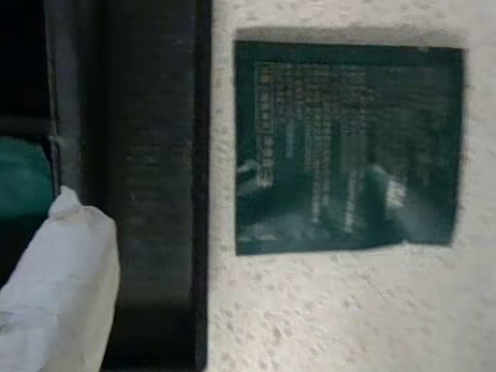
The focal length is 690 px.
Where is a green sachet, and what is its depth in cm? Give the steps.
Location: (347, 108)
Endpoints: (237, 147), (460, 147)
Size in pixels = 460 - 237 = 223 px
Actual size: about 7.7 cm
Depth = focal length * actual size / size in pixels = 690 * 7.7 / 223 = 23.8 cm
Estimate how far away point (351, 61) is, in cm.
22.6
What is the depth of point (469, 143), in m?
0.241
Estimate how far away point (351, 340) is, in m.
0.253
